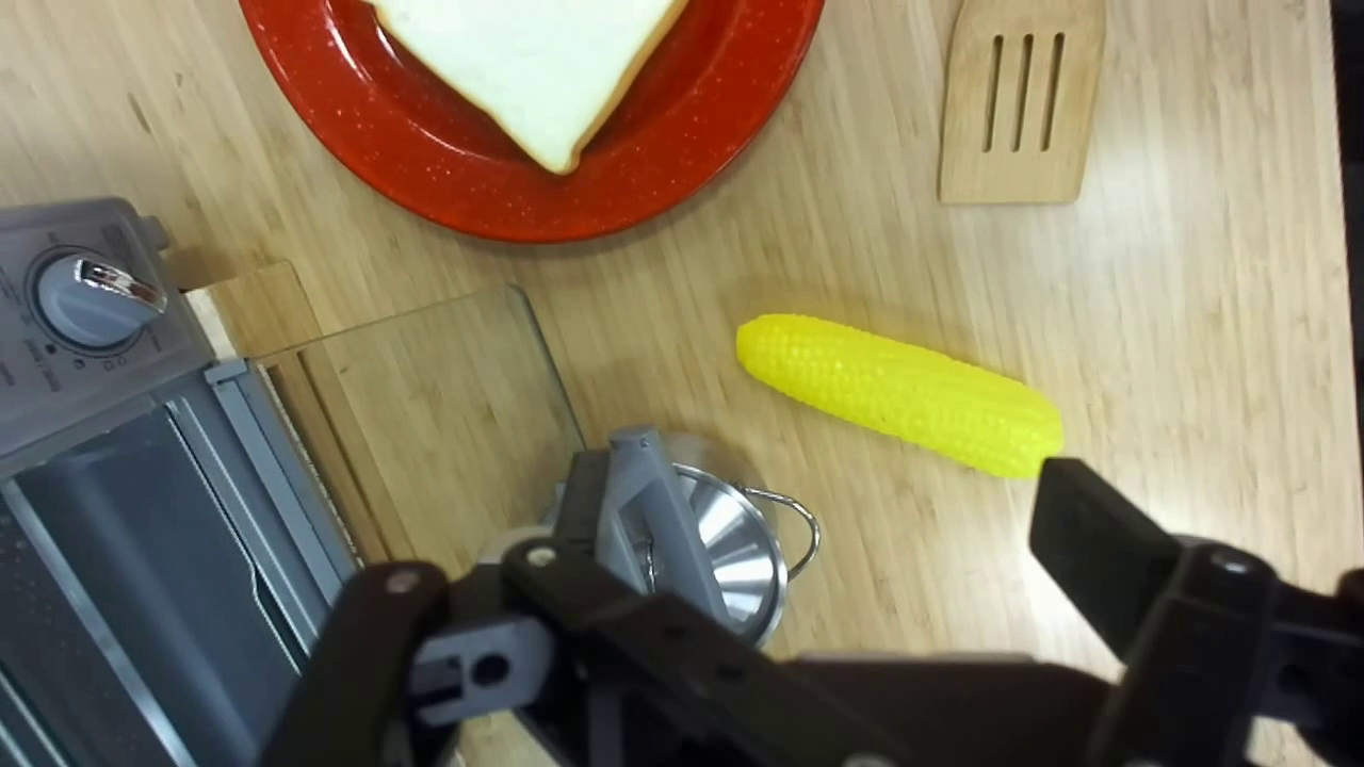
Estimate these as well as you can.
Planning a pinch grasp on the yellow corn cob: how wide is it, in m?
0.043 m

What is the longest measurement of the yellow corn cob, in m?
0.153 m

